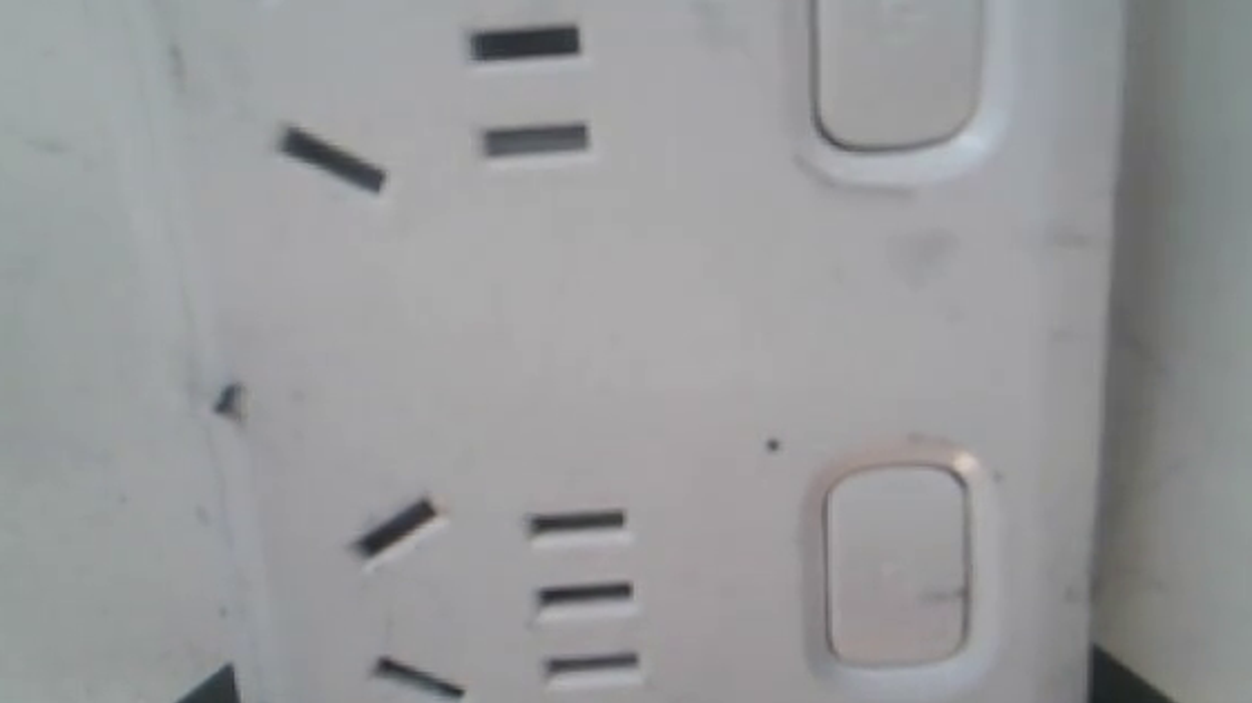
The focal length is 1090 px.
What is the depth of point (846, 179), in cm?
6.5
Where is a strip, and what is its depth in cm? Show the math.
Position in the image: (666, 369)
Edge pixels: (215, 457), (1099, 457)
Apparent span = 1099 - 215 = 884 px
Actual span: about 5.6 cm
Depth = focal length * actual span / apparent span = 1090 * 5.6 / 884 = 6.9 cm
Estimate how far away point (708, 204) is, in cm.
6.5
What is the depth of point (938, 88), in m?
0.064
